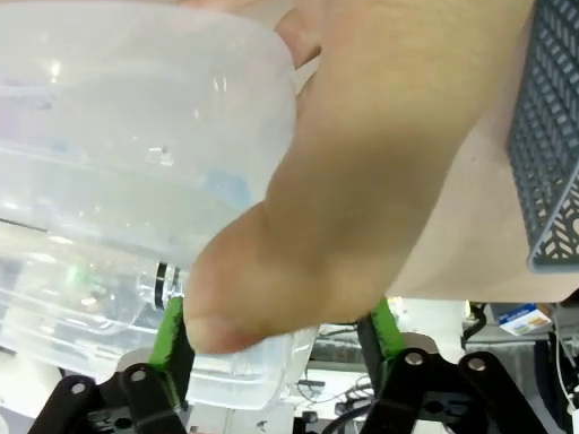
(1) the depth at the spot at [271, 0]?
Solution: 10.5 inches
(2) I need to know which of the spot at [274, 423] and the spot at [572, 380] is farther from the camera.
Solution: The spot at [572, 380]
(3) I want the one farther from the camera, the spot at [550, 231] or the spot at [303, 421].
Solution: The spot at [303, 421]
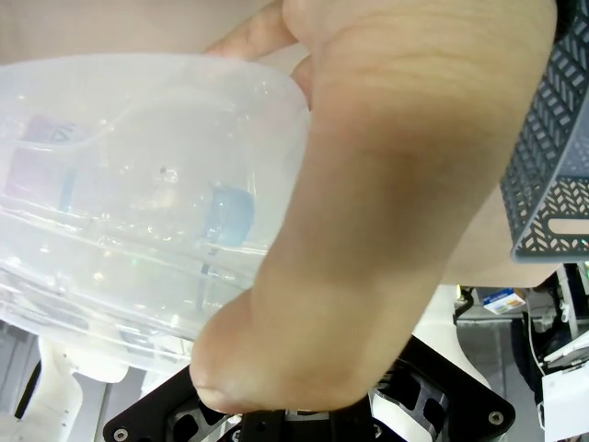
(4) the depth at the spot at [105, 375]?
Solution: 25.3 inches
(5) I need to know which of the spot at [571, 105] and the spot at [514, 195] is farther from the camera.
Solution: The spot at [514, 195]
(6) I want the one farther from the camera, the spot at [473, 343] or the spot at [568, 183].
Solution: The spot at [473, 343]
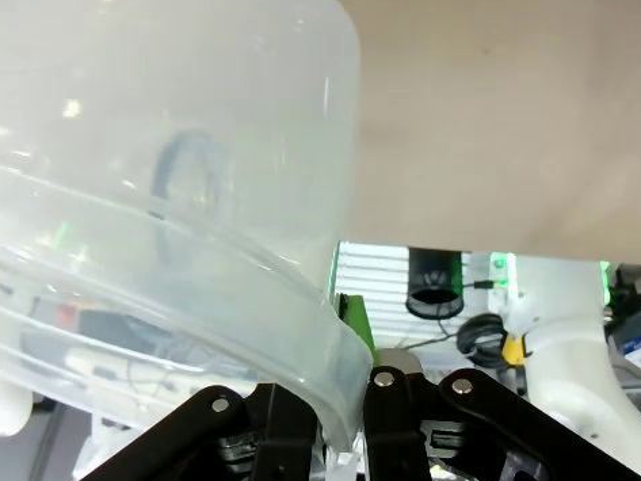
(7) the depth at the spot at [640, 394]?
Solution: 89.9 inches
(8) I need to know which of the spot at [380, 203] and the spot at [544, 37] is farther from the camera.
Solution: The spot at [380, 203]
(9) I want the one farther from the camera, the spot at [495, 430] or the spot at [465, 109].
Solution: The spot at [465, 109]
